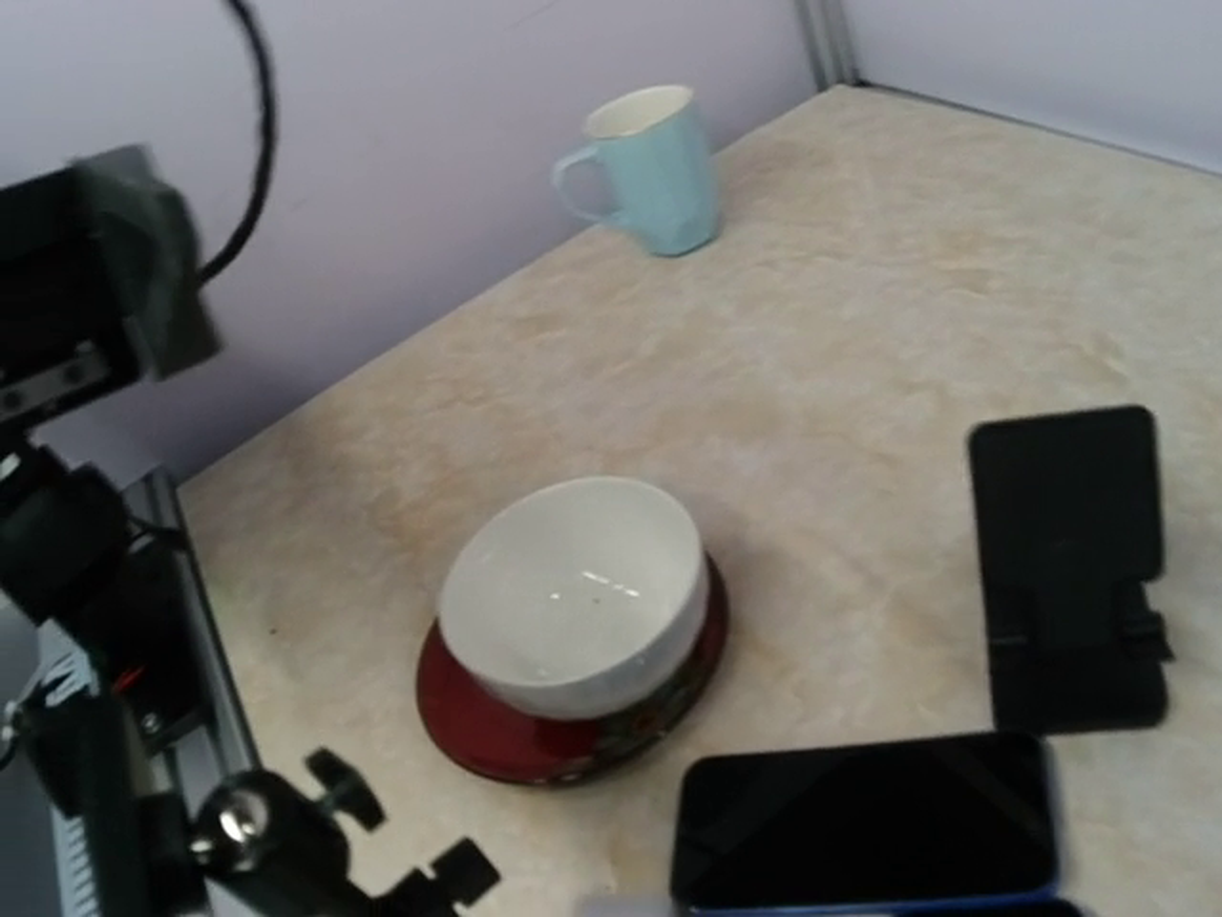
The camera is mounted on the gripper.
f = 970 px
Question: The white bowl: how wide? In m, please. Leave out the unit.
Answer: 0.12

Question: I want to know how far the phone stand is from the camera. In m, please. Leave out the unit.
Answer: 0.33

